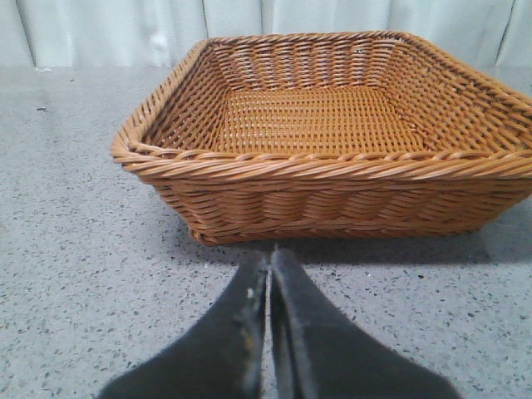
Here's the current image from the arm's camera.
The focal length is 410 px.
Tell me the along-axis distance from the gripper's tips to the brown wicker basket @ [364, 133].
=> About 24.7 centimeters
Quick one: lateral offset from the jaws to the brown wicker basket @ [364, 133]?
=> 8.8 centimeters to the right
